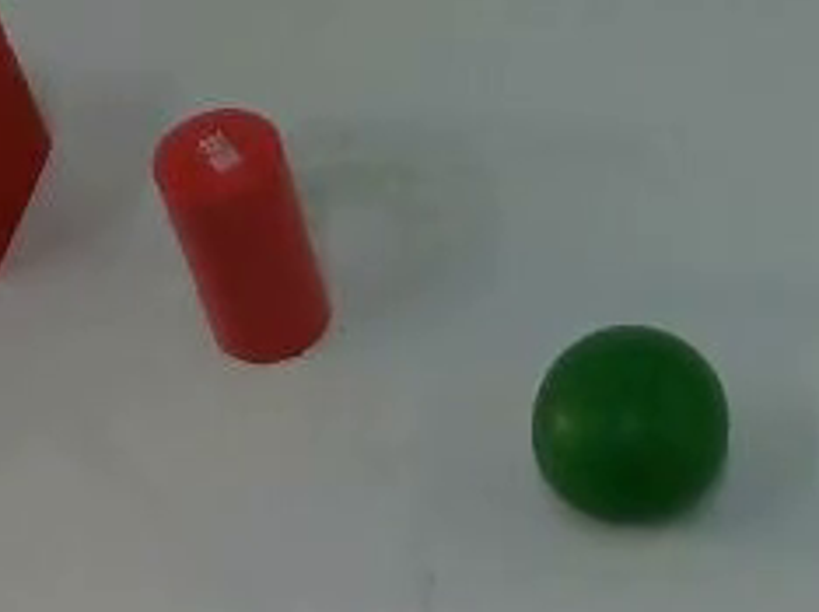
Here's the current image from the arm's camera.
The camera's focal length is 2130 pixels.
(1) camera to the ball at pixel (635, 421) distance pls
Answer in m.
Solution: Close to 0.454 meters.
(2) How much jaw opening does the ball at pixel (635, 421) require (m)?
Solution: Around 0.043 meters, I'd say.
